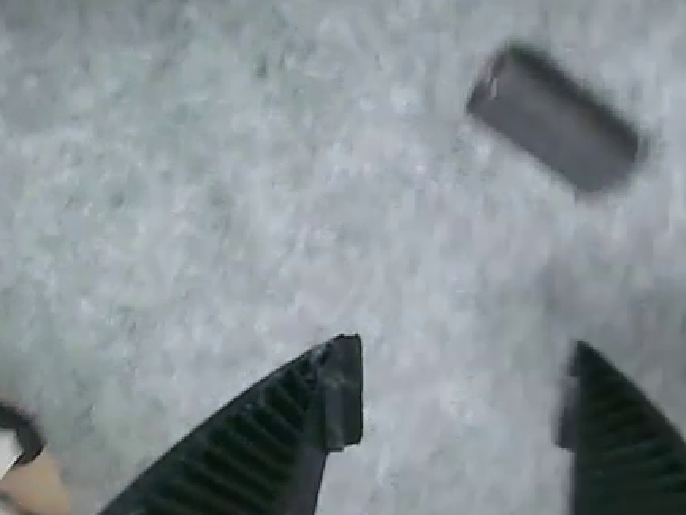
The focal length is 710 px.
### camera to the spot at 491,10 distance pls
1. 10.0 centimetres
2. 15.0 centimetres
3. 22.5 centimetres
2.

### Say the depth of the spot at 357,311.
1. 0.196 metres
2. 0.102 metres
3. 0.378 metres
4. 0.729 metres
1.

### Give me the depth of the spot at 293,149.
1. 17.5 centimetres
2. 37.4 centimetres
1.

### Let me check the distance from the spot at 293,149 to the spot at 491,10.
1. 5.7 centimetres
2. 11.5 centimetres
1.

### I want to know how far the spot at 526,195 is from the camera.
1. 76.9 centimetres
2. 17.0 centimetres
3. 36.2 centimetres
2.

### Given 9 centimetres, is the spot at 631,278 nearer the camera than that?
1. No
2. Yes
1.

